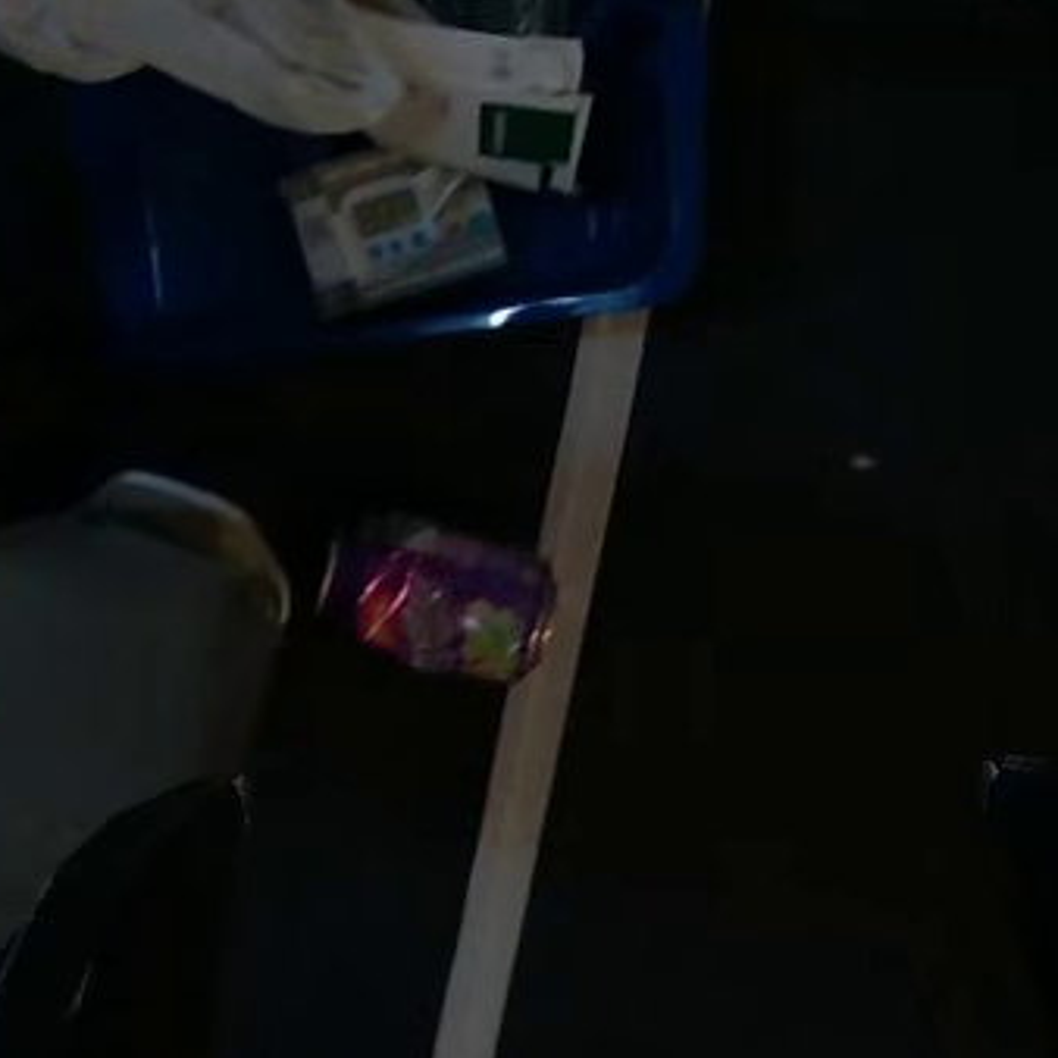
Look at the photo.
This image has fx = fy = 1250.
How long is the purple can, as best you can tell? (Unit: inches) 4.1 inches
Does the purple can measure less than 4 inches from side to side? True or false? true
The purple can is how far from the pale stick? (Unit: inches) 6.7 inches
